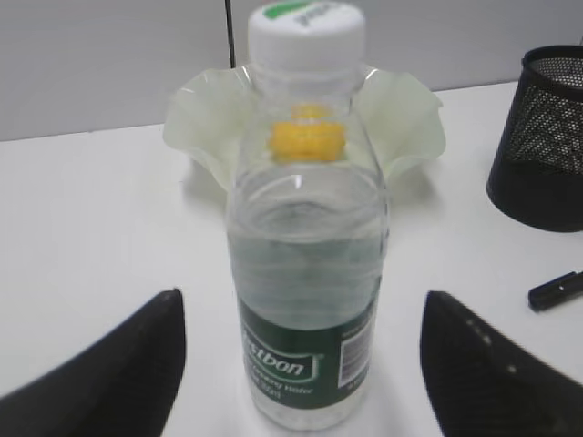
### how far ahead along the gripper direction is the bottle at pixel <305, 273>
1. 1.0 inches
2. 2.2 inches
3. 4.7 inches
1

